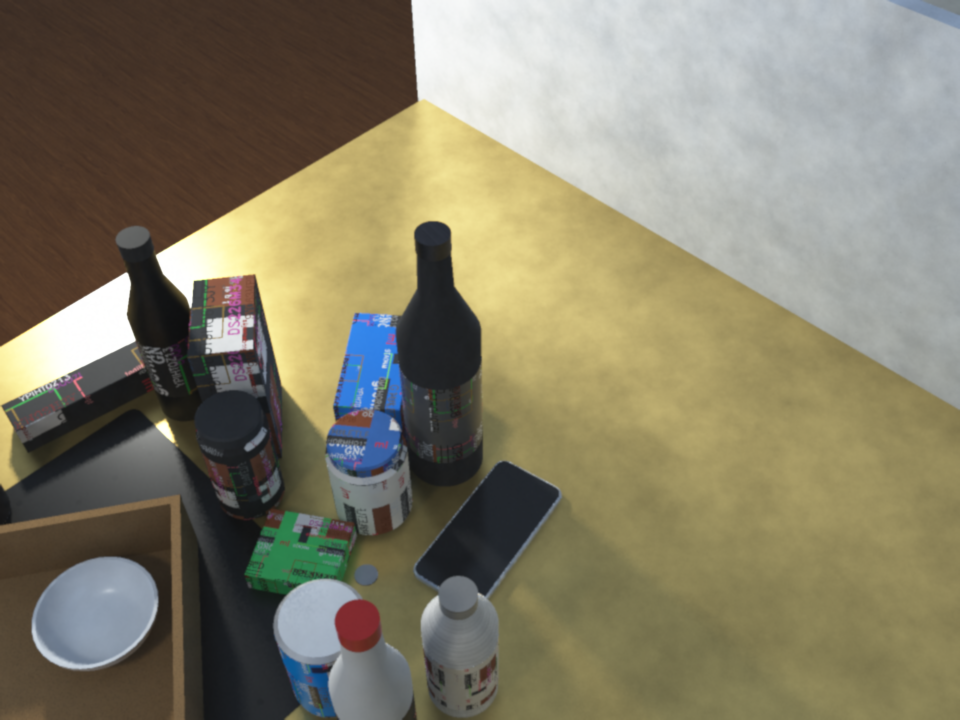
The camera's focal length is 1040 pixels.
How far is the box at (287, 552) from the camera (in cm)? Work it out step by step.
Actual size ≈ 8.7 cm
Opposite edges: (255, 547), (347, 563)
Size in the image = sqrt((347 - 255)^2 + (563 - 547)^2) = 93 px
Depth = focal length * actual size / size in the image = 1040 * 8.7 / 93 = 97.3 cm
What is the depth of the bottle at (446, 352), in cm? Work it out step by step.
Actual size ≈ 7.3 cm
Opposite edges: (398, 355), (481, 351)
Size in the image = sqrt((481 - 398)^2 + (355 - 351)^2) = 83 px
Depth = focal length * actual size / size in the image = 1040 * 7.3 / 83 = 91.5 cm
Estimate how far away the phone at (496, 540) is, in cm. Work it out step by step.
Actual size ≈ 7.5 cm
Opposite edges: (457, 511), (518, 556)
Size in the image = sqrt((518 - 457)^2 + (556 - 511)^2) = 76 px
Depth = focal length * actual size / size in the image = 1040 * 7.5 / 76 = 102.6 cm
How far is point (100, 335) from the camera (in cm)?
117.6
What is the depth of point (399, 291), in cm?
121.8
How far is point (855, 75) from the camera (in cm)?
96.1
